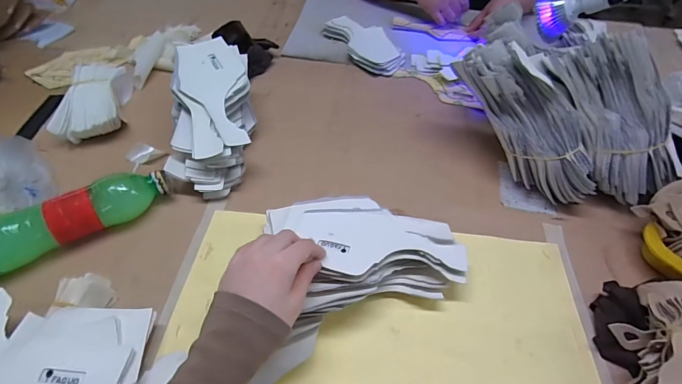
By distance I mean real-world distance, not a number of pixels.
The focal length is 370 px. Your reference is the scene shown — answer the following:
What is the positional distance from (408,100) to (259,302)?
0.457 meters

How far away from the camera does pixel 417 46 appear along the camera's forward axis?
2.455 feet

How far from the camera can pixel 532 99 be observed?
0.476 m

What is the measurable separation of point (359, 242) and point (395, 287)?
6.7 centimetres

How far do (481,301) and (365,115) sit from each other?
1.102 ft

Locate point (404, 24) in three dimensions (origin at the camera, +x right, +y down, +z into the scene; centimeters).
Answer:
(13.6, -35.8, 79.1)

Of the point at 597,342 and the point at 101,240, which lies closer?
the point at 597,342

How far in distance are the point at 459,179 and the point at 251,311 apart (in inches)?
14.42

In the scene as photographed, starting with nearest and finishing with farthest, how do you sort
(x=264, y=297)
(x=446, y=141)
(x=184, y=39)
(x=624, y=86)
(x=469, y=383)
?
(x=264, y=297)
(x=469, y=383)
(x=624, y=86)
(x=446, y=141)
(x=184, y=39)

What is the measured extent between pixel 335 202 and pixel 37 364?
0.313m

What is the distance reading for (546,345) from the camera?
38.8 cm

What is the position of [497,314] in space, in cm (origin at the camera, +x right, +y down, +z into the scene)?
(17.4, 13.6, 41.1)

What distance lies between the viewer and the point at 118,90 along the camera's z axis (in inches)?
23.76

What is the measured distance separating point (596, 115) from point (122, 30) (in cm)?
82.5

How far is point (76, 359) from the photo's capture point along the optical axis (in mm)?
335

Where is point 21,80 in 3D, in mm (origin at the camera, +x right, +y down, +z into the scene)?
(-535, -187, 628)

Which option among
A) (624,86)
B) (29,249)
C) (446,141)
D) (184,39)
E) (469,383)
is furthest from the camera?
(184,39)

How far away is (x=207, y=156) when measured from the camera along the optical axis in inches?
17.95

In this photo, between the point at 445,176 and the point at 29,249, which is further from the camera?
the point at 445,176

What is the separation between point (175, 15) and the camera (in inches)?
31.37

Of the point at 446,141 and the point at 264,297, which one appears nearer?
the point at 264,297

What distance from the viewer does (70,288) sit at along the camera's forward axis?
0.375 metres

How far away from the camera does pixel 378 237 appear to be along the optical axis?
40.6 centimetres
